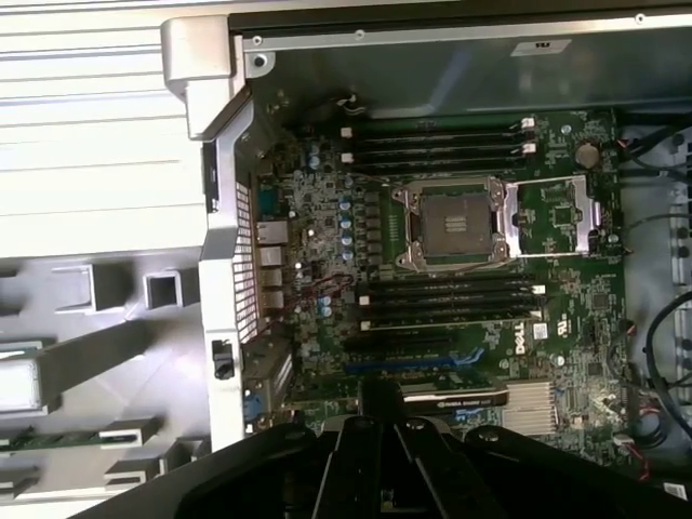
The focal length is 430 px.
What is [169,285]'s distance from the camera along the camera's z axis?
35.3 centimetres

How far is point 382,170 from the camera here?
354 mm

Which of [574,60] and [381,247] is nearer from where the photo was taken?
[574,60]

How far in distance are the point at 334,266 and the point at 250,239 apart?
0.076 meters

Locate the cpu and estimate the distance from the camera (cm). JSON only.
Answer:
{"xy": [16, 385], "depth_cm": 23.6}

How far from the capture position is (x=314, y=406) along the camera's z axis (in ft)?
0.986

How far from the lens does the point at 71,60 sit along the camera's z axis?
37.4cm

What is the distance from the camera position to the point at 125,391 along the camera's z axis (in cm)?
37.6

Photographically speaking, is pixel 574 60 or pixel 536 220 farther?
pixel 536 220

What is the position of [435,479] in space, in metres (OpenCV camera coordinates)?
(0.018, 0.043, 0.085)

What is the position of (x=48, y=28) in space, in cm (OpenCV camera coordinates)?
(-26.3, -20.8, 37.3)

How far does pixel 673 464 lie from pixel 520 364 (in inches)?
6.19

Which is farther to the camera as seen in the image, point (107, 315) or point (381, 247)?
point (107, 315)

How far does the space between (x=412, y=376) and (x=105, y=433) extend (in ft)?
0.854

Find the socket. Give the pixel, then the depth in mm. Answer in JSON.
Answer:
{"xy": [453, 224], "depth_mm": 355}

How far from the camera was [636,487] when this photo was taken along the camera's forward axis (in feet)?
0.273

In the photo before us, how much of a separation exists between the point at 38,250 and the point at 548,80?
44.1 cm

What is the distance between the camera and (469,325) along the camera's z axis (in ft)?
1.182

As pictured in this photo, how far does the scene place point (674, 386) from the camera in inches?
14.14
